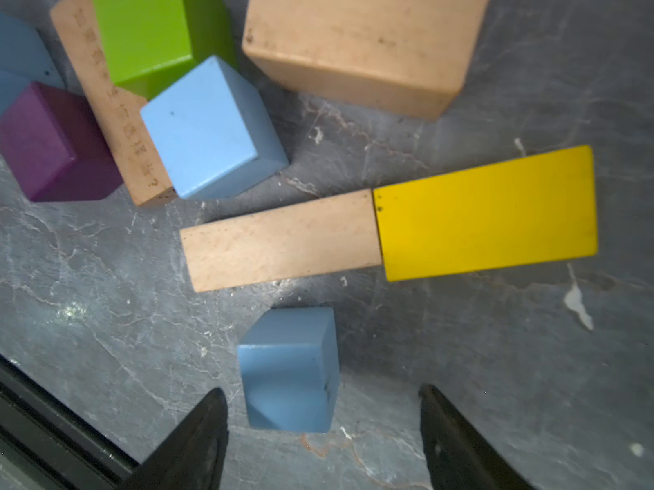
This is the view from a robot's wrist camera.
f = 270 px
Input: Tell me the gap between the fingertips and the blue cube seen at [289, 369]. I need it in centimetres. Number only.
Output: 1.8
